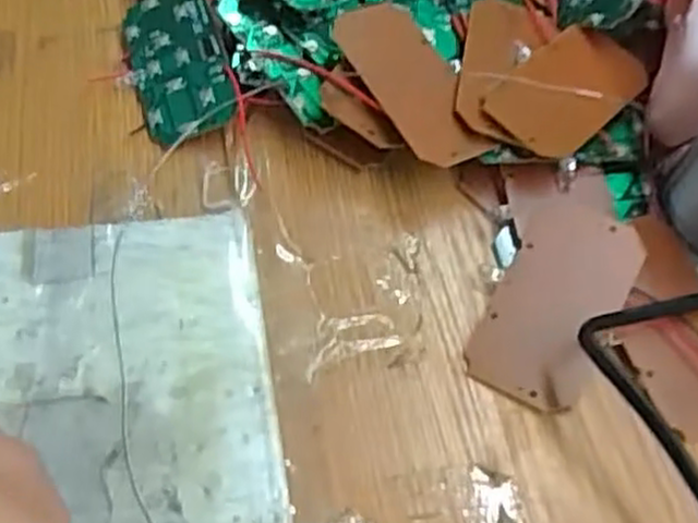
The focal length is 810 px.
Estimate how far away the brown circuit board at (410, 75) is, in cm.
30.7
